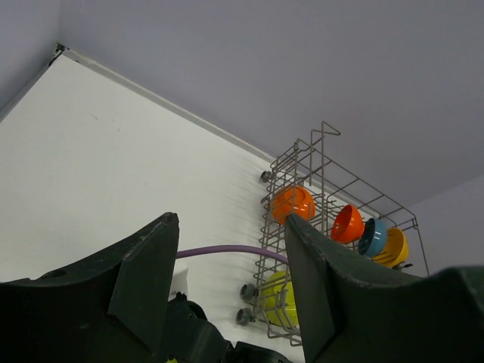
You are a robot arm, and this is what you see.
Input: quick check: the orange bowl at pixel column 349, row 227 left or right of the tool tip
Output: right
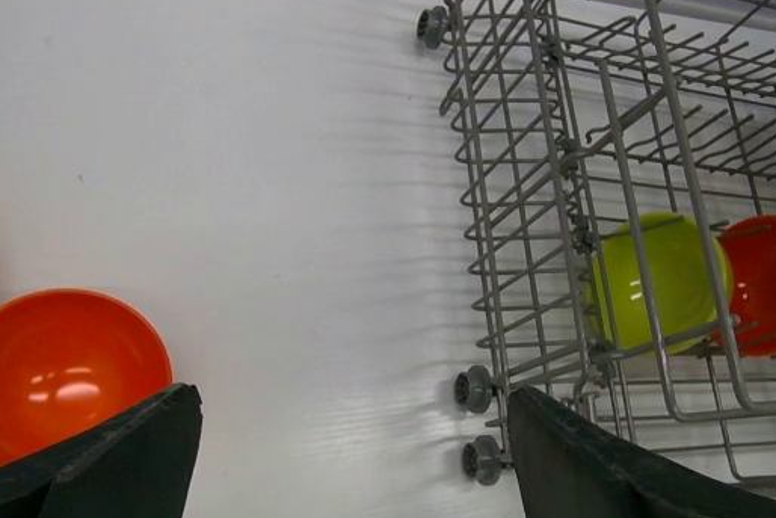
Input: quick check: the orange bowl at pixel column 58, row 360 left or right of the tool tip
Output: left
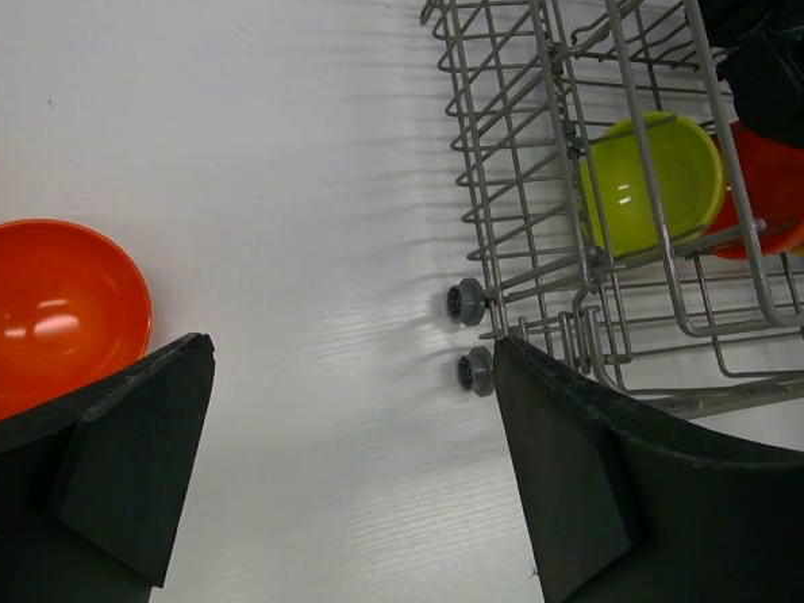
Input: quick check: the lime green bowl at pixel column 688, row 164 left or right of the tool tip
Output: right
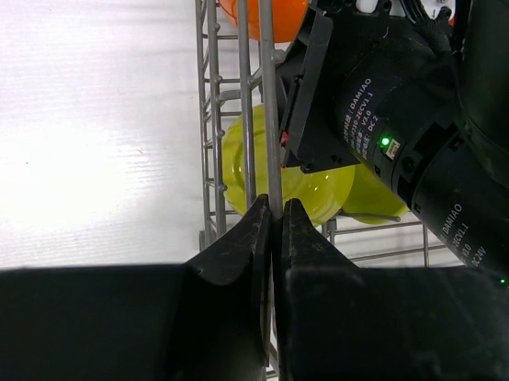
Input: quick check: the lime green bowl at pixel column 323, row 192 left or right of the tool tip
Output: right
